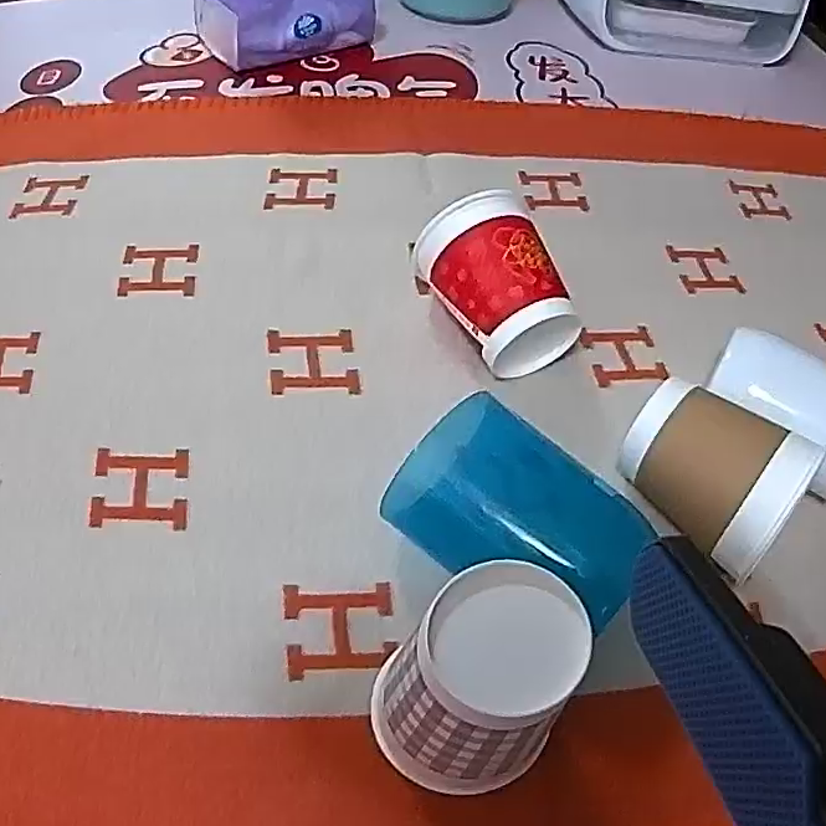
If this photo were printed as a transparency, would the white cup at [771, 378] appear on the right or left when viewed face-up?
Right

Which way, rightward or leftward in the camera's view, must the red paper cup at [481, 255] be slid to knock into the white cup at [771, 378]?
Rightward

